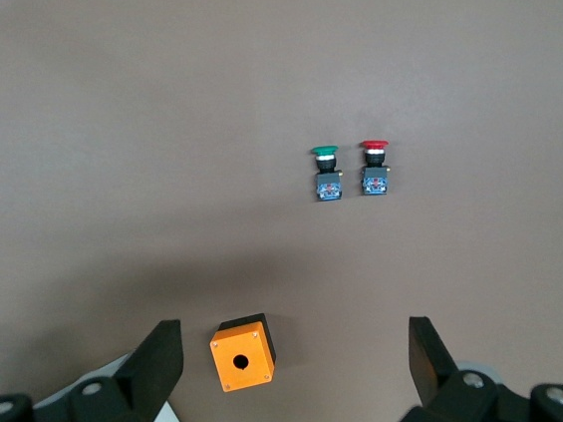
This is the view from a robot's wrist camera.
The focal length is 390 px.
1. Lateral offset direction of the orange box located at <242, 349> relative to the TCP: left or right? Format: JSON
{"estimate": "left"}
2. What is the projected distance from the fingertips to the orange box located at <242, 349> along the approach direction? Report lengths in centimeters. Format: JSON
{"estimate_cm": 35.8}
